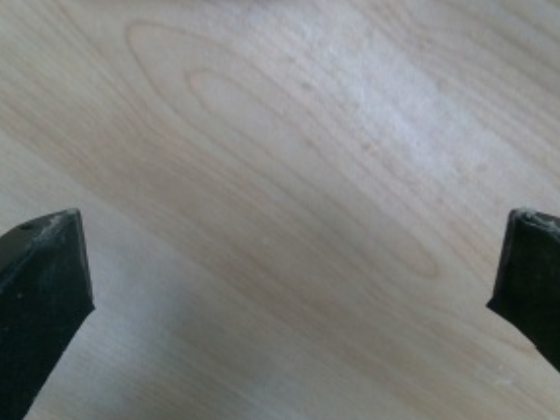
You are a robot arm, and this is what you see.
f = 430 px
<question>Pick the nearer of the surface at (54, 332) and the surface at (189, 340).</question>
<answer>The nearer one is the surface at (54, 332).</answer>
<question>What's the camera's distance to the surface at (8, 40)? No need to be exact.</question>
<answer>It's 5 inches away.</answer>
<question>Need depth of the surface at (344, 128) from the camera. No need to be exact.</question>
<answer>I'd estimate 5 inches.</answer>
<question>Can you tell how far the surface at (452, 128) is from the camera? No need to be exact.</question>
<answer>5 inches, roughly.</answer>
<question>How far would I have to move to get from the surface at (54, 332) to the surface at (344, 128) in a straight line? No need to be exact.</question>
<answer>4 inches or so.</answer>
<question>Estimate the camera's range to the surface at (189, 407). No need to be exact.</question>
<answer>6 inches, roughly.</answer>
